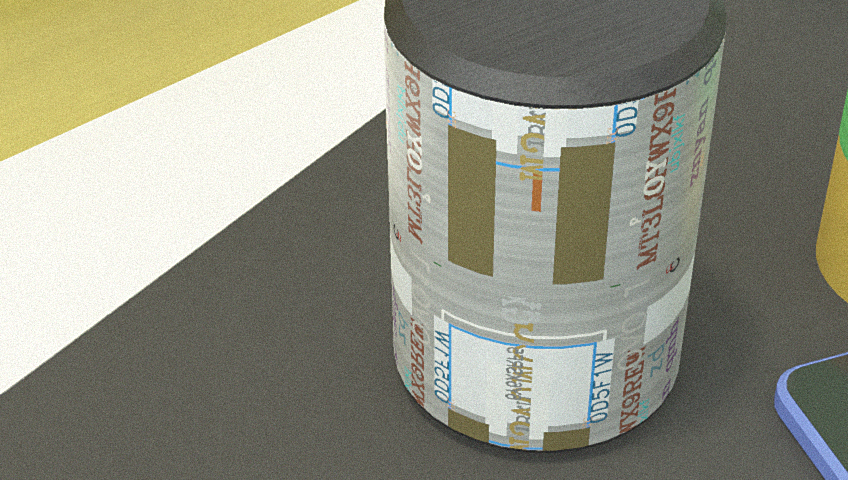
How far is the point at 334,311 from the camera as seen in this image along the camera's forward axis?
16.04 inches

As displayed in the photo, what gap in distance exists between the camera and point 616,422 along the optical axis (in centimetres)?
36.1

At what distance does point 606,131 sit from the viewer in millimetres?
302

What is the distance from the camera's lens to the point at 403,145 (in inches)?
12.90

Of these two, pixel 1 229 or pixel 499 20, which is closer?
pixel 499 20

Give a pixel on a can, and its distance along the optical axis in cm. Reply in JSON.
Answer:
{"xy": [545, 208], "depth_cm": 31.3}

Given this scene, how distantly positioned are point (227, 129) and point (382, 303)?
0.096 metres

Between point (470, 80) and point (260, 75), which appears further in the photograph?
point (260, 75)

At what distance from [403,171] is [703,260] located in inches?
4.89

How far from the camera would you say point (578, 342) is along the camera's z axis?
33.9 centimetres

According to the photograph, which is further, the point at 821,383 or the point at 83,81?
the point at 83,81

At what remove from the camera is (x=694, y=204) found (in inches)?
13.26

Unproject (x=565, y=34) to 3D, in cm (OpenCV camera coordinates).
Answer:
(2.9, -4.2, 30.9)

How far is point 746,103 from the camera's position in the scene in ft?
1.578

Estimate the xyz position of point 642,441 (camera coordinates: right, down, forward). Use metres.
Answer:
(0.054, 0.050, 0.370)

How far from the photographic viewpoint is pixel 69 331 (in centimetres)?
40.2

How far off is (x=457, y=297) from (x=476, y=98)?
0.184 ft
